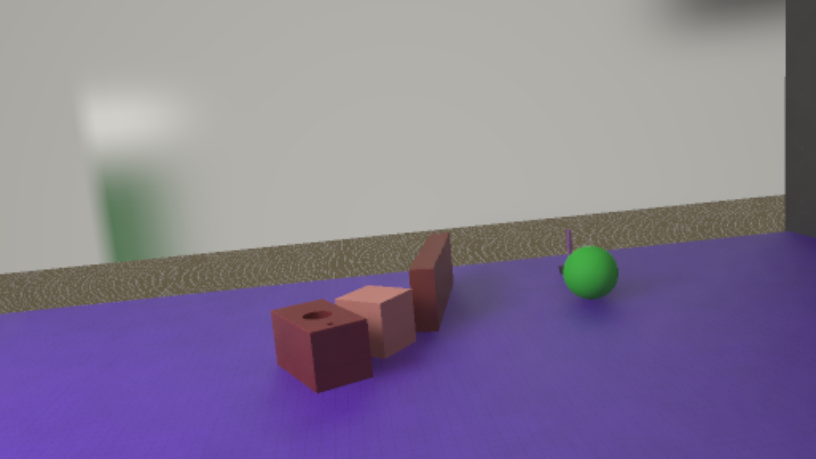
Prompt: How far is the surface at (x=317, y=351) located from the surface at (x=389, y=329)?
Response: 109mm

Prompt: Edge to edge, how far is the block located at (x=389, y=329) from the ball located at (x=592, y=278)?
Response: 216mm

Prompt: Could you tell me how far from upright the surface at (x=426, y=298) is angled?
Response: 1 degree

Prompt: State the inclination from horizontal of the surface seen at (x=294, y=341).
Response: 90 degrees

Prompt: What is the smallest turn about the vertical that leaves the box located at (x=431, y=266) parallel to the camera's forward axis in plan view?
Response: 9 degrees

